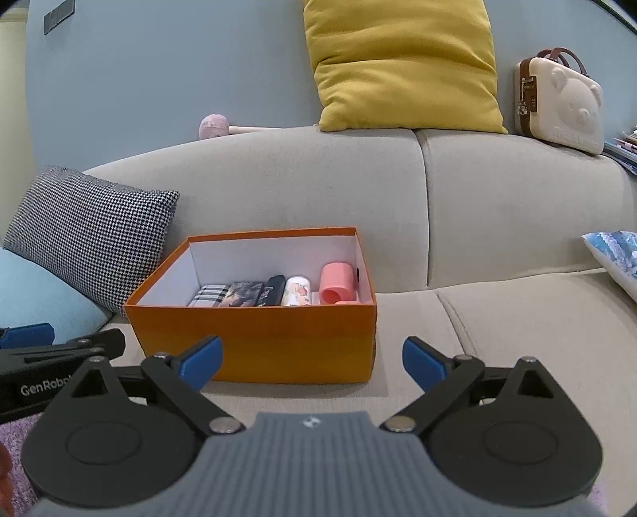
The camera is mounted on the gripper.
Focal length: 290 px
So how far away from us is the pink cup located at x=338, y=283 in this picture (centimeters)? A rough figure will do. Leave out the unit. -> 43
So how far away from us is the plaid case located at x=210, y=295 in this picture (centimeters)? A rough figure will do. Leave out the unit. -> 48
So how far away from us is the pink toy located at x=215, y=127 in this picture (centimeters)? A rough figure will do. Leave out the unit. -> 60
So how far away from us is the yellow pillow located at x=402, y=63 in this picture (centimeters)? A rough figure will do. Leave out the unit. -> 46
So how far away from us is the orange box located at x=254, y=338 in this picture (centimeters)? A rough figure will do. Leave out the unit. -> 29
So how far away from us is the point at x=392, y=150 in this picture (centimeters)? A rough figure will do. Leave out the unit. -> 49
